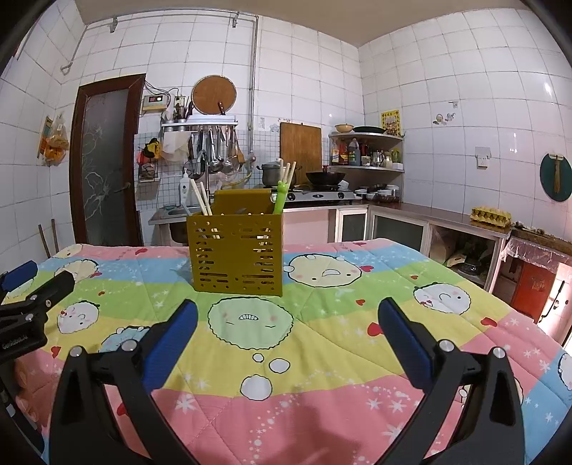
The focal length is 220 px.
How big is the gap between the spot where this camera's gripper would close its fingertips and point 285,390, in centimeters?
11.0

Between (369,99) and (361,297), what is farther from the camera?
(369,99)

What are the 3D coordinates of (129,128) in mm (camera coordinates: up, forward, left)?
(810, 1221, 1204)

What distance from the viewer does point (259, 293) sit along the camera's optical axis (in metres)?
0.345

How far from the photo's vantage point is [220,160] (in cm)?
153.3

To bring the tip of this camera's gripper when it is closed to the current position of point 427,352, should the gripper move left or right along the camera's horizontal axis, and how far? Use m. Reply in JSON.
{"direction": "right", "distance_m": 0.050}

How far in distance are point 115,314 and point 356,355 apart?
0.336 m

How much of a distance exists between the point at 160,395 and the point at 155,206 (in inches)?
64.60

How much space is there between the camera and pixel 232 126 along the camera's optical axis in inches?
61.03

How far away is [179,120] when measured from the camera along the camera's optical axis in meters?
1.324

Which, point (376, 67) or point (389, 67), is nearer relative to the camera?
point (389, 67)

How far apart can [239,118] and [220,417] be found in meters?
1.868

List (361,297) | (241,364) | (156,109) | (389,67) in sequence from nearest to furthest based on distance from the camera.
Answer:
(241,364), (361,297), (156,109), (389,67)

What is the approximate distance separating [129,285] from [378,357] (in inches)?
16.46

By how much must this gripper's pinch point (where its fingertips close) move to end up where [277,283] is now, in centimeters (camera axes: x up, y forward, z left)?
(-4.0, 21.1, 1.6)

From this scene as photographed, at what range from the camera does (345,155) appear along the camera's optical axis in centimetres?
201.5

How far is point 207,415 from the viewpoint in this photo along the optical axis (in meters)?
0.128

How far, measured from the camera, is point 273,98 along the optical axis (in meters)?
1.684

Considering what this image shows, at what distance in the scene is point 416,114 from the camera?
1.585m

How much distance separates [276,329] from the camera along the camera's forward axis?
0.840 feet

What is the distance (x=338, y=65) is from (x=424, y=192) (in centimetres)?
166.1

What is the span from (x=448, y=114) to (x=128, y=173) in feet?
8.677

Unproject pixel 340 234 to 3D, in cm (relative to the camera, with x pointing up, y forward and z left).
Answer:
(0.1, 158.5, -39.5)

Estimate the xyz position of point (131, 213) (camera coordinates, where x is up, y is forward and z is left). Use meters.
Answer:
(0.166, 1.386, 1.198)

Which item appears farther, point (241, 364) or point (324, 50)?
point (324, 50)

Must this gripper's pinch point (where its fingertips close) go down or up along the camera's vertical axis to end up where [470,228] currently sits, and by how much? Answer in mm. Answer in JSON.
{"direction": "up", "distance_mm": 75}

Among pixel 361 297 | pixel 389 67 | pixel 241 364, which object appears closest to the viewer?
pixel 241 364
